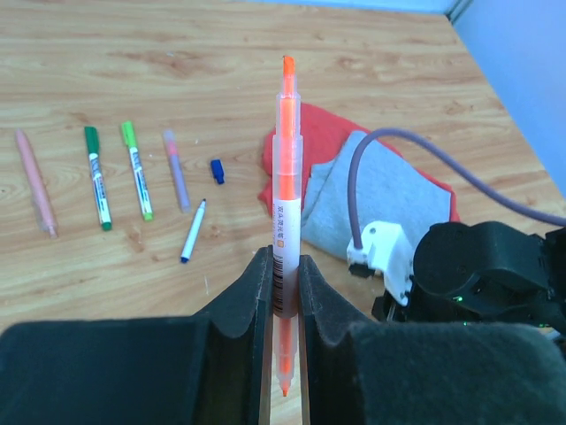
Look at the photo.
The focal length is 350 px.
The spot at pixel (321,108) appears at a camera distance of 55.2 centimetres.
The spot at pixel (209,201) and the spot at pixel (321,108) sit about 24.3 centimetres from each other.
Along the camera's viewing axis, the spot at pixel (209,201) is 44.5 centimetres out.
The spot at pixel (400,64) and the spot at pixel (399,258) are 52.4 centimetres apart.
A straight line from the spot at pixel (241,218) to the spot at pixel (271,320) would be 33.4 centimetres long.
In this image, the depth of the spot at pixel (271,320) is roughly 12.1 centimetres.
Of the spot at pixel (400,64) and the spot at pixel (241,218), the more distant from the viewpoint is the spot at pixel (400,64).
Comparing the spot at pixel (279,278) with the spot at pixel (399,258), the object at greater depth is the spot at pixel (399,258).
